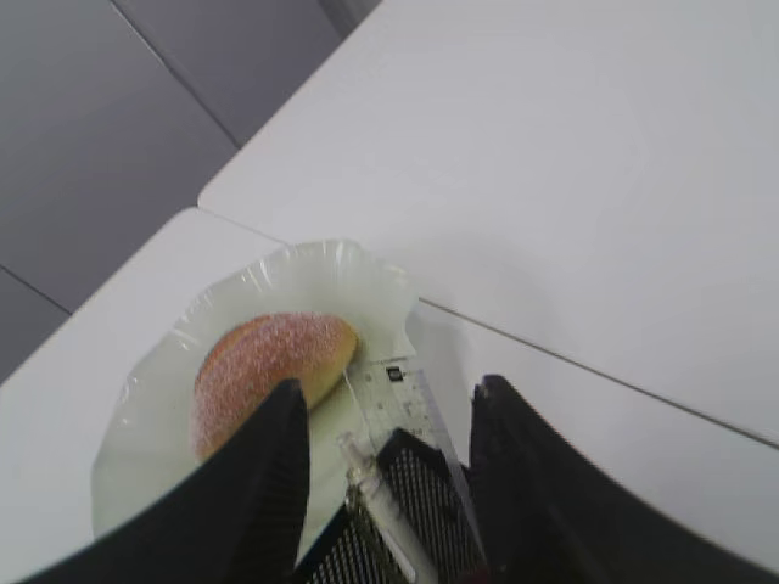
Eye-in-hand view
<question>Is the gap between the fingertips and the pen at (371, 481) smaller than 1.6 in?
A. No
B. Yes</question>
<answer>A. No</answer>
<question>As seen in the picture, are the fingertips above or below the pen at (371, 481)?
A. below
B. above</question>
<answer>B. above</answer>
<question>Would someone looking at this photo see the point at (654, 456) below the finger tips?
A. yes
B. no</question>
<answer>A. yes</answer>
